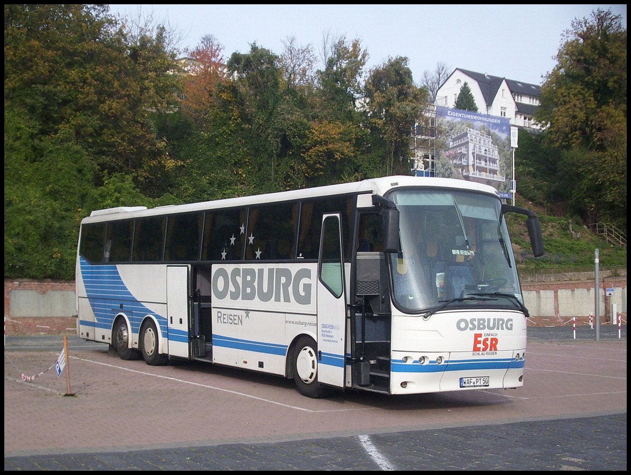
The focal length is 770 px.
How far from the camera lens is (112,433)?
968 cm

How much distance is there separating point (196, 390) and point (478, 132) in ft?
133

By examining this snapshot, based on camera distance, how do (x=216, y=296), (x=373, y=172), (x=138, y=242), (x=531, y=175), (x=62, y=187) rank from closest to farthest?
(x=216, y=296) < (x=138, y=242) < (x=62, y=187) < (x=373, y=172) < (x=531, y=175)

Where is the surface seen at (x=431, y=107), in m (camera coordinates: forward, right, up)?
(48.44, 7.33, 8.22)

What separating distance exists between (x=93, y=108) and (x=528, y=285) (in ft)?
78.5

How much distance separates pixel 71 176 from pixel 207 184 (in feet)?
28.5

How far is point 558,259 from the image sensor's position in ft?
154

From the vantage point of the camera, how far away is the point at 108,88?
3750 cm

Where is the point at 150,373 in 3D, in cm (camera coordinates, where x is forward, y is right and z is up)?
(1678, -362, -298)

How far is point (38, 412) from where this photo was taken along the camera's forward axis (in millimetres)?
11258

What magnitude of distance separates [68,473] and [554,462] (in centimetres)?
492

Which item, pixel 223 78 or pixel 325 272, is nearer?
pixel 325 272

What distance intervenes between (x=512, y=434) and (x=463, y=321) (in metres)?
2.16

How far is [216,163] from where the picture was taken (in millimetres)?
43906

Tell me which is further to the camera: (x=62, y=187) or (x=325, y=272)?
(x=62, y=187)

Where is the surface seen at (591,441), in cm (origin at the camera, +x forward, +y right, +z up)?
(937, 338, -250)

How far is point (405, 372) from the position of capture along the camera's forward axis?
1124cm

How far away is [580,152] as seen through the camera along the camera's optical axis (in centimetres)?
5675

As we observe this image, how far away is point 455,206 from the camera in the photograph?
12.2 m

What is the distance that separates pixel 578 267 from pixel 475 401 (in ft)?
104

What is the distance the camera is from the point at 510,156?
5278 cm

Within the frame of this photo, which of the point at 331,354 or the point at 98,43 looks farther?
the point at 98,43

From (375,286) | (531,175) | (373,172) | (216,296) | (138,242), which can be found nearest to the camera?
(375,286)
